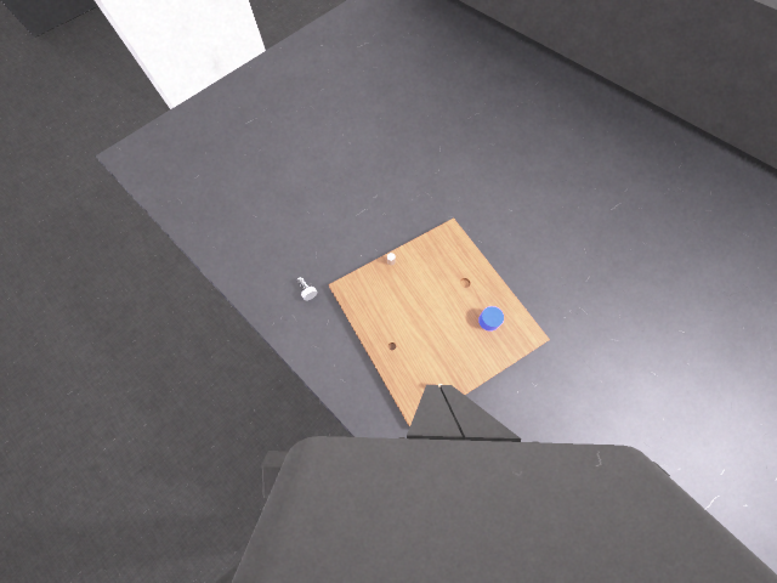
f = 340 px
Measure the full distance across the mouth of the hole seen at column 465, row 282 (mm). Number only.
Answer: 13
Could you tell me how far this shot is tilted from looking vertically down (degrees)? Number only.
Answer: 22
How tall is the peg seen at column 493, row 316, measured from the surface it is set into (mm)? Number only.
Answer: 17
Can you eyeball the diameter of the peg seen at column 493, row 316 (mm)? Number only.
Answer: 25
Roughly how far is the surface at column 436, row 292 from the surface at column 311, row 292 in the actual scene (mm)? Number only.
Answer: 155
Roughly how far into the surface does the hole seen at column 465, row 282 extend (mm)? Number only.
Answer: 5
